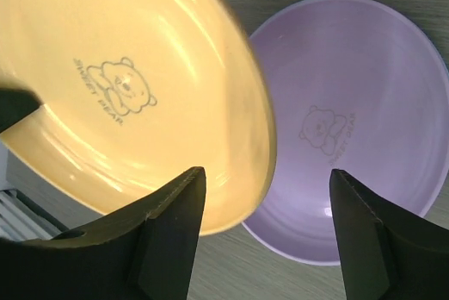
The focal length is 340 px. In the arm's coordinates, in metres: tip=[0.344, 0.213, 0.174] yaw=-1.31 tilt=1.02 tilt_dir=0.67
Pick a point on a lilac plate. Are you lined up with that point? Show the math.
Lilac plate: pixel (359, 83)
Going straight down, the gripper lands at: (274, 174)
Offset right in the picture ≈ 0.000 m
Offset up in the picture ≈ 0.061 m
Picture right, in the arm's axes = (cos(yaw), sin(yaw)) = (cos(-1.31), sin(-1.31)) = (0.258, -0.966)
Picture up, in the arm's axes = (-sin(yaw), cos(yaw)) = (0.966, 0.258)
Move = offset right × picture right + offset up × picture up = 0.000 × (0.258, -0.966) + 0.061 × (0.966, 0.258) = (0.059, 0.016) m
Target = tip + move = (0.344, 0.213) + (0.059, 0.016) = (0.403, 0.229) m
Distance to move = √(0.059² + 0.016²) = 0.061 m
Lined up (within 0.02 m)? 0.061 ≥ 0.02, so no
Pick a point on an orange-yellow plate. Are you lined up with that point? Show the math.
Orange-yellow plate: pixel (139, 65)
Going straight down, the gripper lands at: (274, 174)
Offset right in the picture ≈ -0.067 m
Offset up in the picture ≈ 0.054 m
Picture right, in the arm's axes = (cos(yaw), sin(yaw)) = (cos(-1.31), sin(-1.31)) = (0.258, -0.966)
Picture up, in the arm's axes = (-sin(yaw), cos(yaw)) = (0.966, 0.258)
Move = offset right × picture right + offset up × picture up = -0.067 × (0.258, -0.966) + 0.054 × (0.966, 0.258) = (0.035, 0.079) m
Target = tip + move = (0.344, 0.213) + (0.035, 0.079) = (0.379, 0.292) m
Distance to move = √(0.035² + 0.079²) = 0.086 m
Lined up (within 0.02 m)? 0.086 ≥ 0.02, so no
